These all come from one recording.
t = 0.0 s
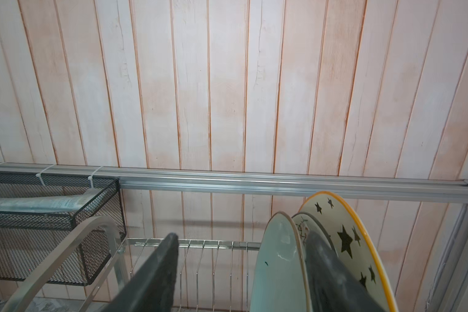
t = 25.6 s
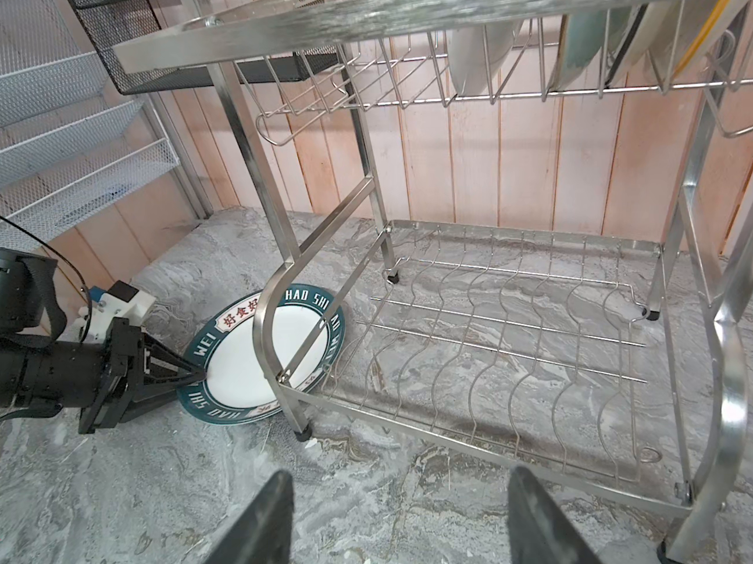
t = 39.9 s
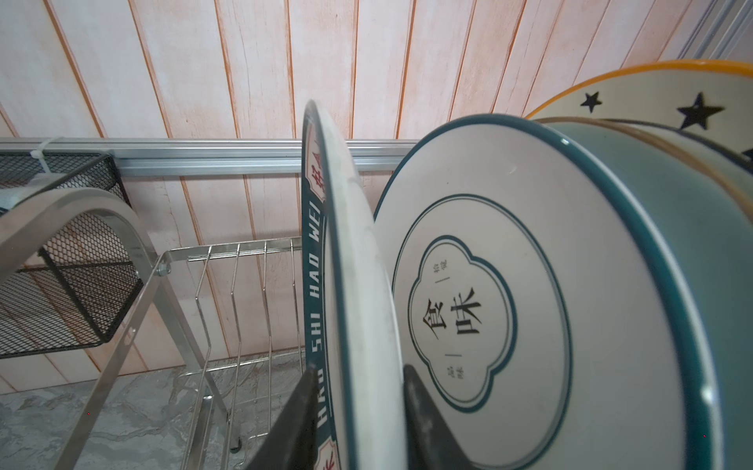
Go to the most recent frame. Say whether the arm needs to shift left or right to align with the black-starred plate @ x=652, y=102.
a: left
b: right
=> b
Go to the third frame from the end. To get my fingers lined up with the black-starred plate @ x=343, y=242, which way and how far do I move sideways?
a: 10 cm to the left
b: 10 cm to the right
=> b
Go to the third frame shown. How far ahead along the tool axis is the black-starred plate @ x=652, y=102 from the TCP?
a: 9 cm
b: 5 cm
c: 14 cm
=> a
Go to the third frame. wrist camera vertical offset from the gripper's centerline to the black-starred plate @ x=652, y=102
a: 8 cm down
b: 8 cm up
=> b
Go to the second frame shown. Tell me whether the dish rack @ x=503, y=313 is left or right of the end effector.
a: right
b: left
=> a
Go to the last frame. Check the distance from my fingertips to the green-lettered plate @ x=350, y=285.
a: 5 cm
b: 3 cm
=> a
